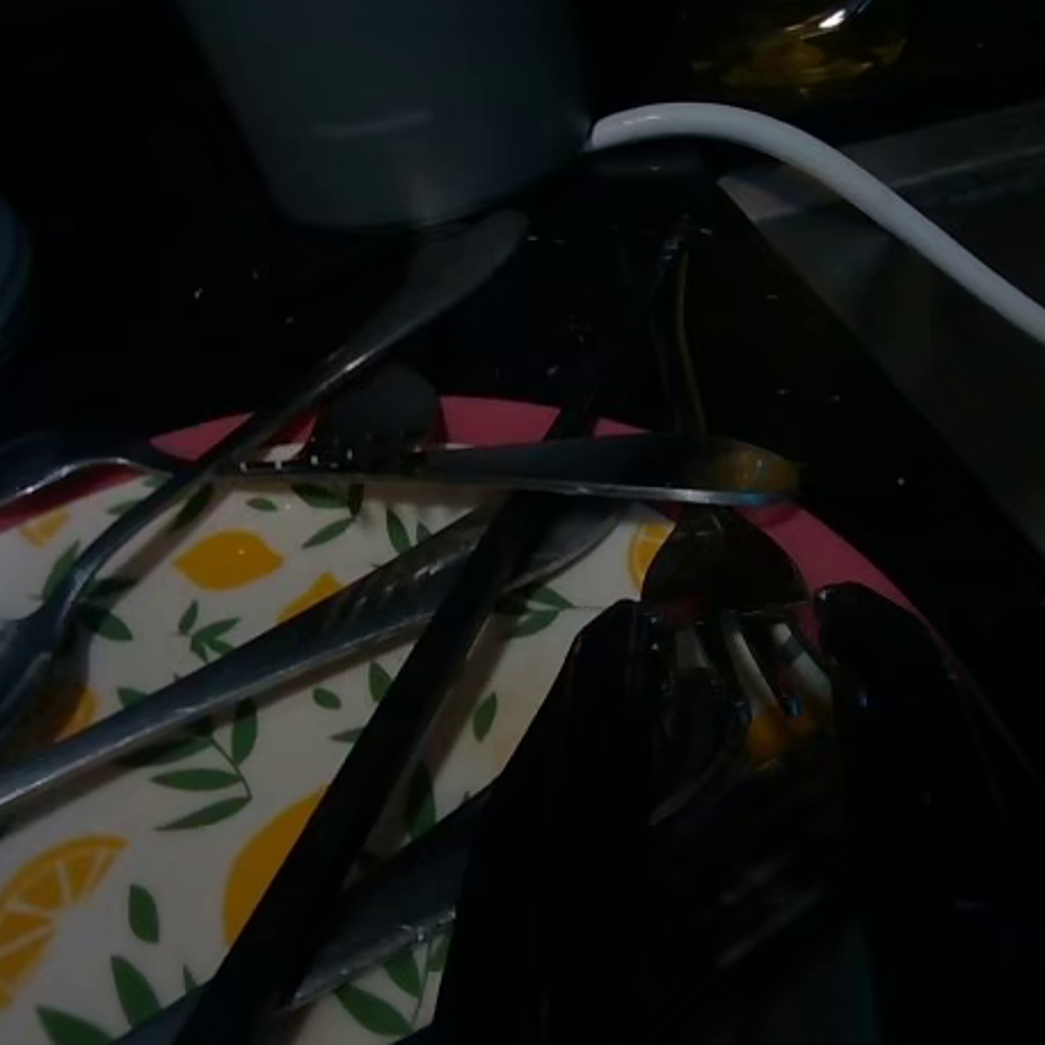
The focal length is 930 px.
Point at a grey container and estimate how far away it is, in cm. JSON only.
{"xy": [385, 62], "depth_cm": 24.2}
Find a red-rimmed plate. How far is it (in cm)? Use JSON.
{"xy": [138, 865], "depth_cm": 11.9}
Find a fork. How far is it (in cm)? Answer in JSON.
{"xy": [712, 570], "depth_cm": 13.2}
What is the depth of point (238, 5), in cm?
23.2
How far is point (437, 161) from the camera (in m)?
0.26
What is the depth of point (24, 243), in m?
0.27
